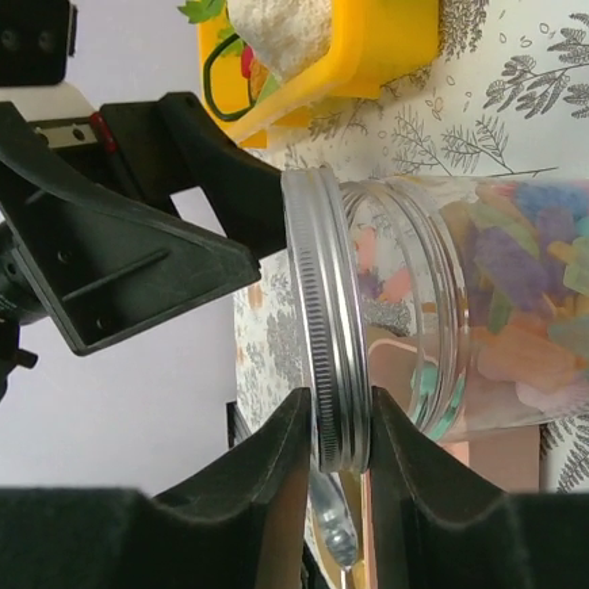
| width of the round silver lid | 1.3 centimetres |
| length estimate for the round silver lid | 7.7 centimetres |
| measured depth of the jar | 14.2 centimetres |
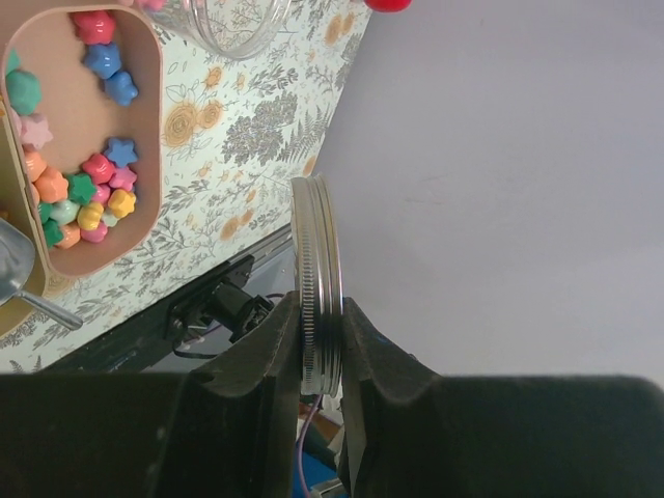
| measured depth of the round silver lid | 12.9 centimetres |
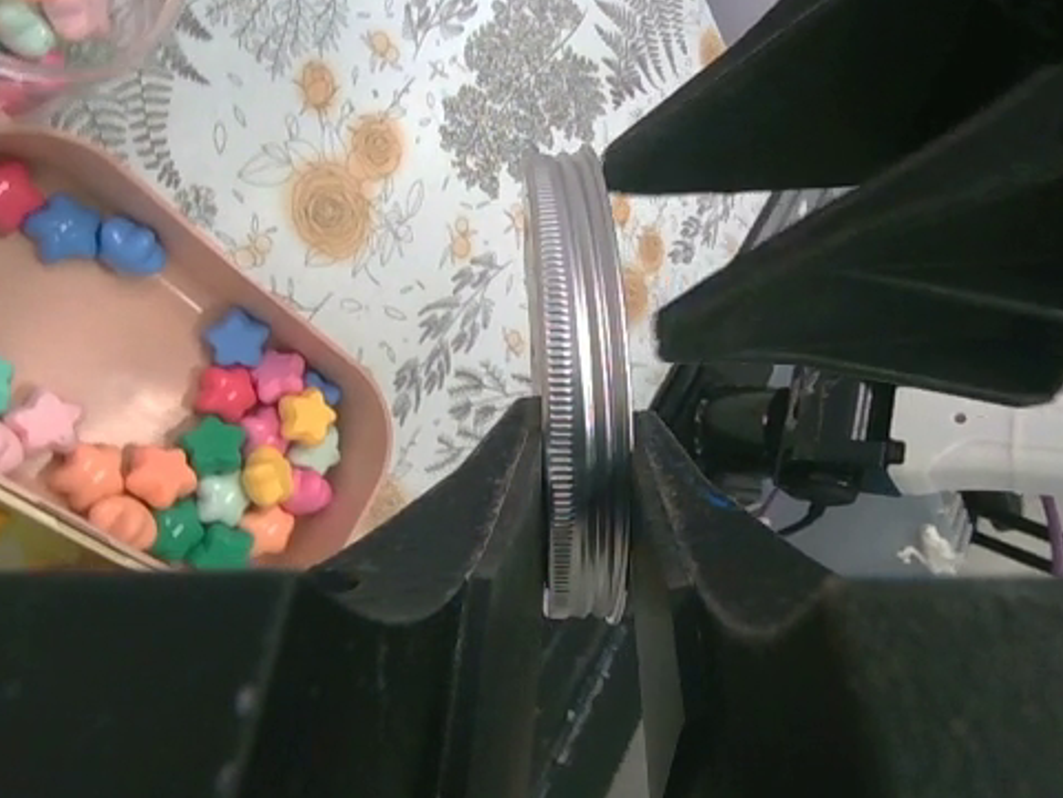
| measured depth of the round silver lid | 12.7 centimetres |
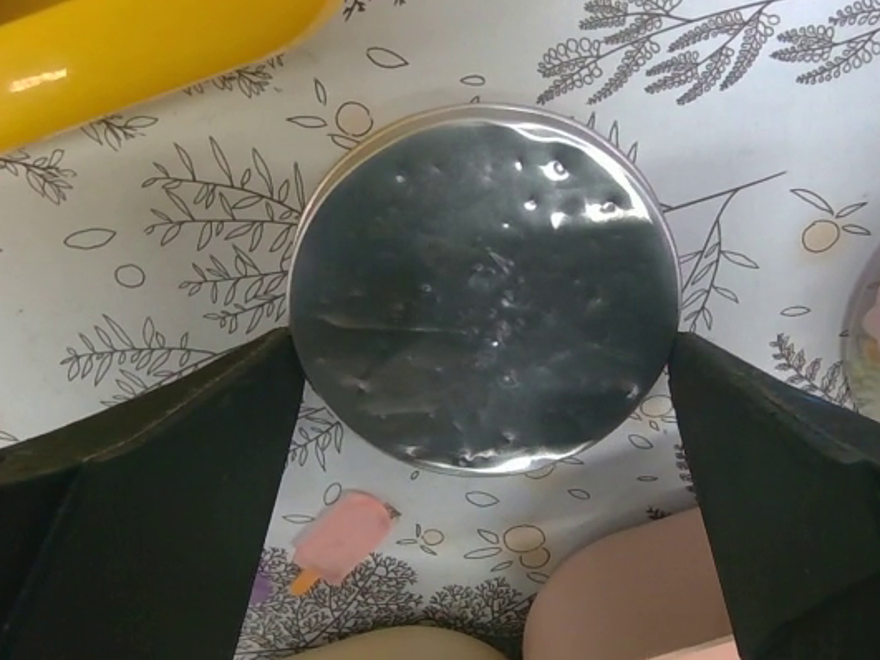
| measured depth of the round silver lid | 12.6 centimetres |
